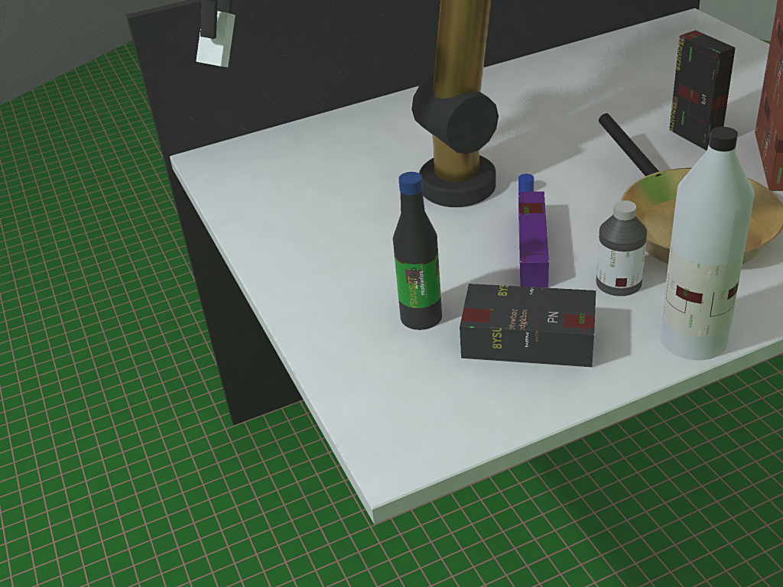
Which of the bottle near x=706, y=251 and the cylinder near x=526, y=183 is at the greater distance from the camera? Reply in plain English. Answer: The more distant is the cylinder.
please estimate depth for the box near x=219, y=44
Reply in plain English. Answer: About 4.2 ft.
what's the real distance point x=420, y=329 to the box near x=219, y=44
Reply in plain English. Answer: Approximately 1.5 ft.
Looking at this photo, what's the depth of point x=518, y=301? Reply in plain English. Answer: Point x=518, y=301 sits about 4.2 ft away.
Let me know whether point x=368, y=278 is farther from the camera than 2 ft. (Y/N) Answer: Y
